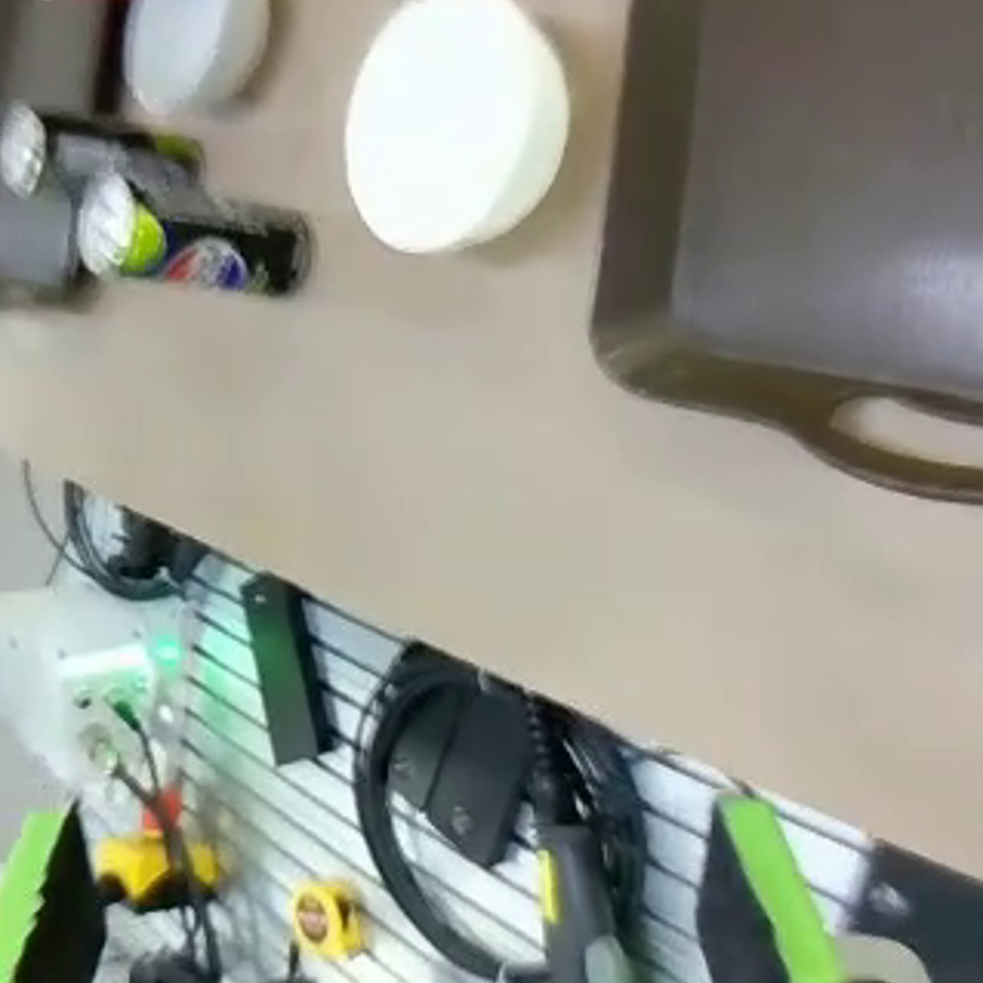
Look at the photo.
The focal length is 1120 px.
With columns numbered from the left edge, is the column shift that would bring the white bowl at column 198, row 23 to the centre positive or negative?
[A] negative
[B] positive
B
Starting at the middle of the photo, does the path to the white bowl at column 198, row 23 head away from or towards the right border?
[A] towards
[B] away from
B
